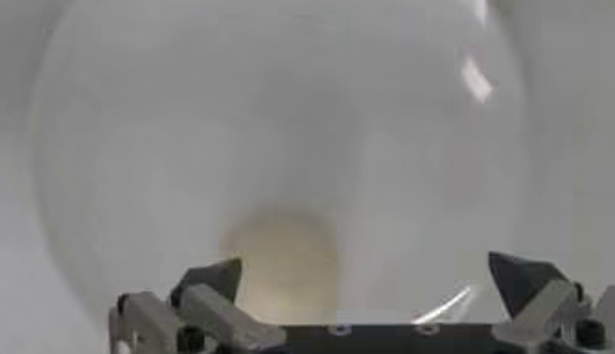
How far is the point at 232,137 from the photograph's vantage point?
0.384m

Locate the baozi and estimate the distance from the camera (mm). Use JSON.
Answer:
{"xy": [284, 262], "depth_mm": 400}

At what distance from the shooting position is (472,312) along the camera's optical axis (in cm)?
43.8

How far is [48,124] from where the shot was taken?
0.344 metres

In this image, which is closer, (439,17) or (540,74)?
(439,17)

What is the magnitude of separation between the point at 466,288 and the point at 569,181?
11.4 cm

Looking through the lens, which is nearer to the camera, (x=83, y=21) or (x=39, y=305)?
(x=83, y=21)

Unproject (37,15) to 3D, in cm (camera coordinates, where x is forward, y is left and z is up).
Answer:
(35.3, 15.6, 9.3)

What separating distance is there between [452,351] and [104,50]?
0.272 metres

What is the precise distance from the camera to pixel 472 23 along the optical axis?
391mm

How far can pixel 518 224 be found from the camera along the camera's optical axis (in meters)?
0.431

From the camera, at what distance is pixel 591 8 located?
43.3 cm

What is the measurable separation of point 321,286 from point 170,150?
133 millimetres

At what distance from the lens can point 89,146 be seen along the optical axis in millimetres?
357

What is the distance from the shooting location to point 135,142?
0.368m

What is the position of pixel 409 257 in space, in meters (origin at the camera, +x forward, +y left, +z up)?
(0.422, -0.071, -0.055)

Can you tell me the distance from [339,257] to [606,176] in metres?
0.220
